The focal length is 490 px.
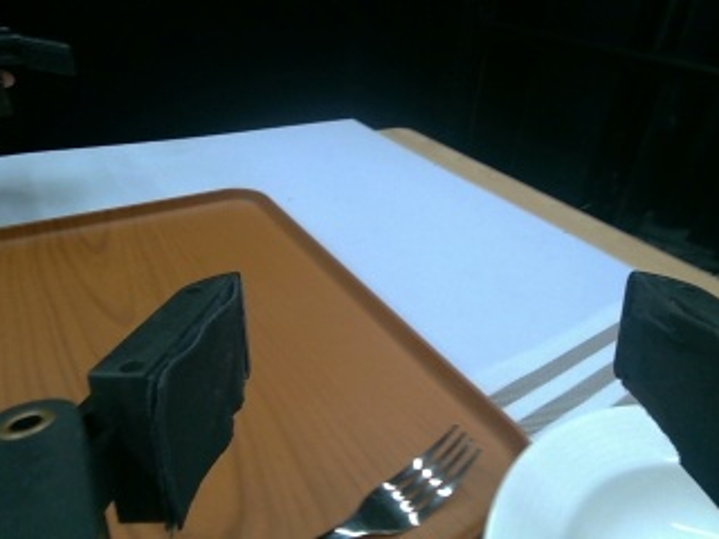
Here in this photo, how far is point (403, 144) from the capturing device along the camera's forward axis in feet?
2.354

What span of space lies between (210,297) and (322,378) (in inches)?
8.51

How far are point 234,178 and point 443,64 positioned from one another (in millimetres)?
821

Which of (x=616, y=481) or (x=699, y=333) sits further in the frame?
(x=616, y=481)

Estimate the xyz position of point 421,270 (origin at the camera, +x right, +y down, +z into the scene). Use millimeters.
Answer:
(51, 1, 400)

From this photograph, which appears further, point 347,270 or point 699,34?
point 699,34

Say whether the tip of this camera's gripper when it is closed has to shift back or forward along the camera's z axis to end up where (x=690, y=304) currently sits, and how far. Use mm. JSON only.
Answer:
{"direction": "back", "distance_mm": 35}

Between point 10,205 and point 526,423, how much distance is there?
461 millimetres

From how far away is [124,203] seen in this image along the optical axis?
0.465 meters

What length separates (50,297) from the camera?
34.1cm

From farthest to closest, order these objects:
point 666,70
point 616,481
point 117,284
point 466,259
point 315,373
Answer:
point 666,70, point 466,259, point 117,284, point 315,373, point 616,481

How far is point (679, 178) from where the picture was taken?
5.453ft

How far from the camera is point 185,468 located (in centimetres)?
6.9

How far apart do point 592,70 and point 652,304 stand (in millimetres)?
1592

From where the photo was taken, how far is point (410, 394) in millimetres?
282

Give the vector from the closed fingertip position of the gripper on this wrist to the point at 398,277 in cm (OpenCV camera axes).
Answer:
(1.6, 0.0, 27.8)

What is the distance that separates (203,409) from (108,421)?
0.014 metres

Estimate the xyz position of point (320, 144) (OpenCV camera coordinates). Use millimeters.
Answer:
(-50, -162, 637)

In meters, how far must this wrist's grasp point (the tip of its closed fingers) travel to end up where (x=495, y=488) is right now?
0.163

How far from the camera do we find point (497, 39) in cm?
130.7

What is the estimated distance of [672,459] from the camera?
0.721ft

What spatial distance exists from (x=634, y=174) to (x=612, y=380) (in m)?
1.467

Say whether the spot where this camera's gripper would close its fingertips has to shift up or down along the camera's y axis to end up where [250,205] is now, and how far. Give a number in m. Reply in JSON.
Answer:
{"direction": "up", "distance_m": 0.068}

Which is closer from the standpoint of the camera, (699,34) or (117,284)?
(117,284)

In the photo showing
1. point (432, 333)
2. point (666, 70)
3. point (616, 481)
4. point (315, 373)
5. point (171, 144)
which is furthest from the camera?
point (666, 70)

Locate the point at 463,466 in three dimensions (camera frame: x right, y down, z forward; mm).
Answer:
(52, 98, 241)

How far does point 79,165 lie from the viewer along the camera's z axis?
531mm
